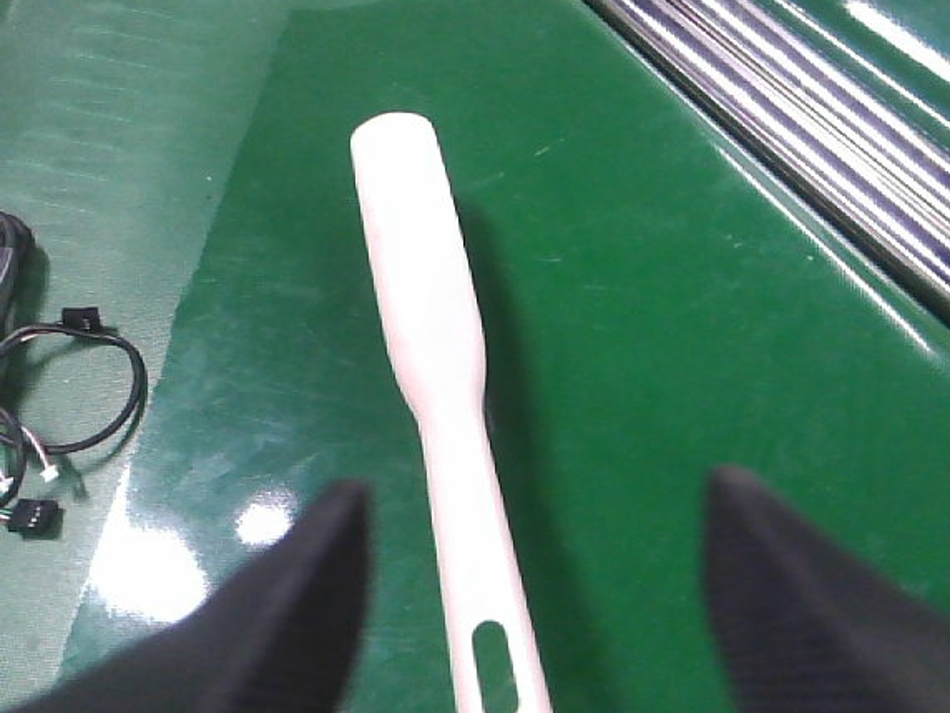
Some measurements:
If sunlight bounced off a mirror at the small black connector at column 30, row 519 and landed on the handle at column 429, row 313, which way in the frame would the reflected light travel, left or right? right
Would moving the small black connector at column 30, row 519 a bit to the left, as the camera sees it, bring it sideways closer to the handle at column 429, row 313? no
